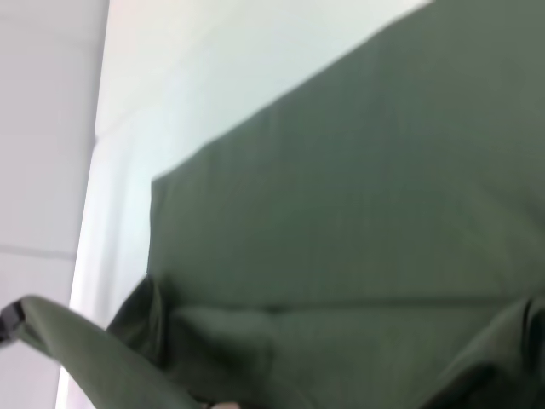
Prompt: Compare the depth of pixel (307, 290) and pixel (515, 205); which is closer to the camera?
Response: pixel (515, 205)

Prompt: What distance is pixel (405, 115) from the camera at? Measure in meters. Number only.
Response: 0.326

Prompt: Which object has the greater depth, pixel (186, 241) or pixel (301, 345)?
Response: pixel (186, 241)

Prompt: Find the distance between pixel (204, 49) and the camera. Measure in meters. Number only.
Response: 0.606

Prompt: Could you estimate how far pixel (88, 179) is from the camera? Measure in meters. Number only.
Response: 0.942

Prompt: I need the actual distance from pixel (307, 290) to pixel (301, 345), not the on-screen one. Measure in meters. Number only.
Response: 0.038

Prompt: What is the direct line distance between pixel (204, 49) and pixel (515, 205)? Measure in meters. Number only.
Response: 0.444

